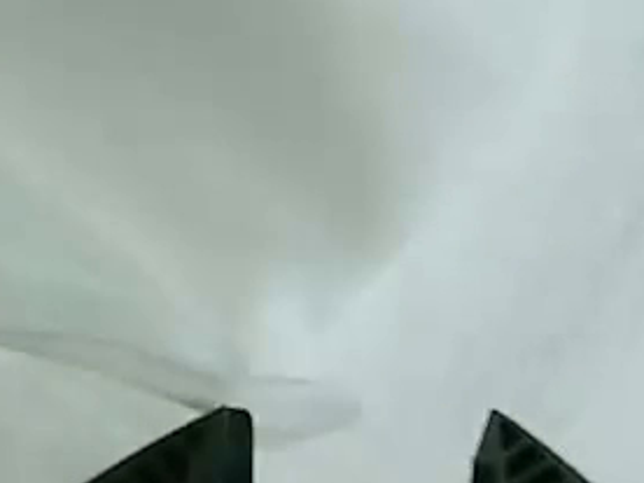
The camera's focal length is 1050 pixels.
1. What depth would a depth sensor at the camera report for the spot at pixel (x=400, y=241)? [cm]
Around 15.7cm.
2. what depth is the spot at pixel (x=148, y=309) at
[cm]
16.0cm from the camera.
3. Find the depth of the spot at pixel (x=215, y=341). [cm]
Somewhere near 16.2cm.
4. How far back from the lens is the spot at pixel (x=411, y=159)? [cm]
I'd say 15.3cm.
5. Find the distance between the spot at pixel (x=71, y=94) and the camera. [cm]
Maybe 15.0cm.
